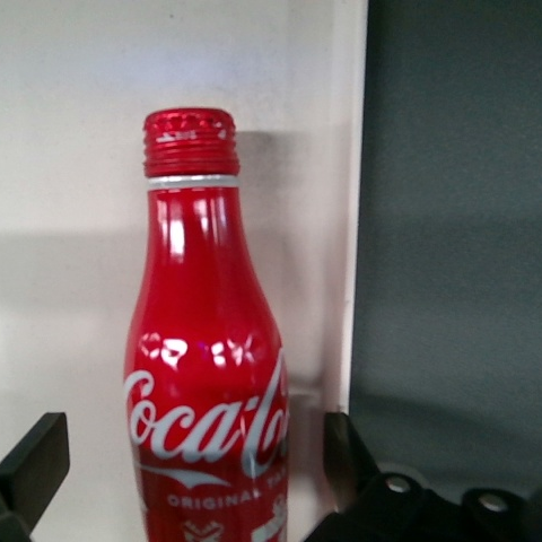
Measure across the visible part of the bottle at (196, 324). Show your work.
True size ≈ 4.5 cm
Edges: (131, 324), (276, 324)
Apparent size = 276 - 131 = 145 px
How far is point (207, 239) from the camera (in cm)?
12.5
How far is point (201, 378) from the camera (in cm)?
12.2
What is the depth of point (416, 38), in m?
0.146
